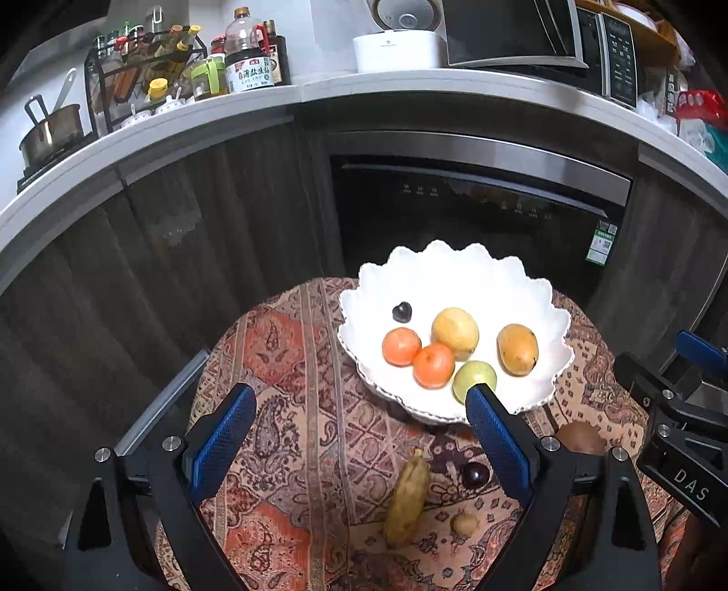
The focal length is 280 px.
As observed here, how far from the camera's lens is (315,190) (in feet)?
1.96

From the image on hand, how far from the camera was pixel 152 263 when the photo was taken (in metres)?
0.32

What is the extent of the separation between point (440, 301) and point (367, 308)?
0.370ft

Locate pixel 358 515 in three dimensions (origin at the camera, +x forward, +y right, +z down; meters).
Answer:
(0.210, -0.002, 0.194)

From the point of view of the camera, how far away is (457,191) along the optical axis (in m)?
0.46

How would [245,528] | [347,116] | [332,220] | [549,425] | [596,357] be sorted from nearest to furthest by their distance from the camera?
[245,528] < [549,425] < [596,357] < [347,116] < [332,220]

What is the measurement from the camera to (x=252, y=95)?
13.42 inches

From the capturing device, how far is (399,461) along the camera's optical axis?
25.1 cm

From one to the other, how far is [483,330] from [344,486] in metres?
0.26

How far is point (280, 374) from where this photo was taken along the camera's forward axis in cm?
34.2

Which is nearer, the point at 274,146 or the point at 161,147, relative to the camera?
the point at 161,147

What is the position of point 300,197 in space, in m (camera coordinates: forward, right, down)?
(0.575, -0.132, -0.246)

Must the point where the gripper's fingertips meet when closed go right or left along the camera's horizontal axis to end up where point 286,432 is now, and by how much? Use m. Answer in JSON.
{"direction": "left", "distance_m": 0.081}

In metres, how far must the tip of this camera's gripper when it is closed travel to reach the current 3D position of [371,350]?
0.19

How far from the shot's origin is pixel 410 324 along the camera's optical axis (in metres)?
0.38

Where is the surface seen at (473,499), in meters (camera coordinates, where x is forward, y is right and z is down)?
(0.208, 0.110, 0.184)

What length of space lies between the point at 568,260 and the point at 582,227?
75mm

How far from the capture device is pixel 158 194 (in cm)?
29.5

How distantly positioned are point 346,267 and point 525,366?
0.54 metres

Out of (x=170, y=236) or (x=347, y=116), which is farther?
(x=347, y=116)

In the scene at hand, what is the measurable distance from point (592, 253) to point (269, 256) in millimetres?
639

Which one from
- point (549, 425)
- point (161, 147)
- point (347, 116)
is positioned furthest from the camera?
point (347, 116)

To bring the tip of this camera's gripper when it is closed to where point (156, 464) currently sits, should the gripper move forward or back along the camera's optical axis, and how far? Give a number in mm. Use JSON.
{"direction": "back", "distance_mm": 76}

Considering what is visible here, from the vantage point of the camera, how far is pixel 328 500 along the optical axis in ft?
0.73

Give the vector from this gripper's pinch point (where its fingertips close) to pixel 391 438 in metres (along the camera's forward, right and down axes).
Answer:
(0.140, 0.033, 0.101)

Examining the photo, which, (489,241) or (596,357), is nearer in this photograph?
(596,357)

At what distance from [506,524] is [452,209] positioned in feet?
1.65
